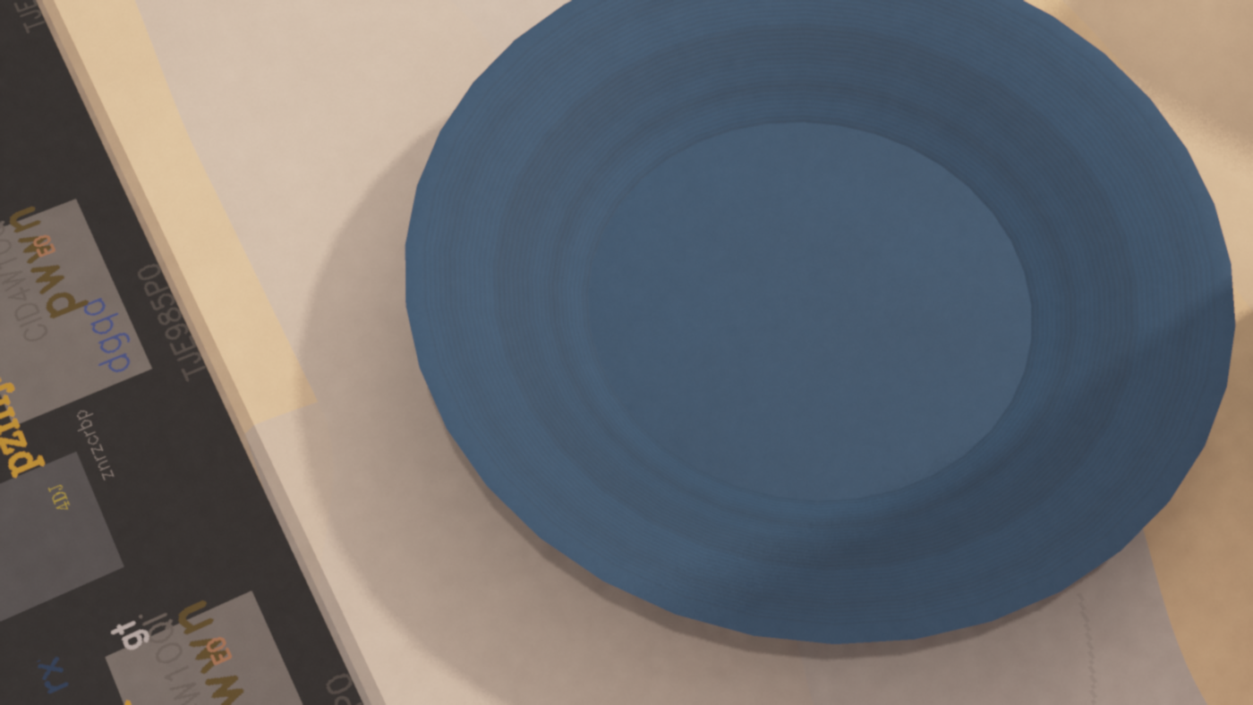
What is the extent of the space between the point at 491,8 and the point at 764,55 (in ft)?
0.189

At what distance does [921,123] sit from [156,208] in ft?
0.473

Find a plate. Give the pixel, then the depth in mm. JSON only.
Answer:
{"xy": [821, 305], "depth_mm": 328}

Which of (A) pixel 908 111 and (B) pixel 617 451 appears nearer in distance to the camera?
(B) pixel 617 451

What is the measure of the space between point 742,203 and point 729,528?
2.71 inches

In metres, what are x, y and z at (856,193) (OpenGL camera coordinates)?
(0.043, 0.029, -0.341)

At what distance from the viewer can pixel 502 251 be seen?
32.3 centimetres

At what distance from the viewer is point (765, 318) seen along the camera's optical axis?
32.7cm

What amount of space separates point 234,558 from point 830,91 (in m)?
0.797

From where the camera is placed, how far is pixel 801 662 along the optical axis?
29.9 centimetres

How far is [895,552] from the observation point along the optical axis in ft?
0.971

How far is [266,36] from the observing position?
14.28 inches

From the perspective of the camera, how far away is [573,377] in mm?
316

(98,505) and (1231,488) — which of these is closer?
(1231,488)

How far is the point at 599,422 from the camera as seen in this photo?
0.312 meters

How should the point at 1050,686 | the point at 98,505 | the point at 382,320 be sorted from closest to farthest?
the point at 1050,686
the point at 382,320
the point at 98,505

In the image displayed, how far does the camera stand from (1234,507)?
314 mm

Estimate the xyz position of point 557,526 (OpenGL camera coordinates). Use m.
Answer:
(-0.011, -0.027, -0.290)
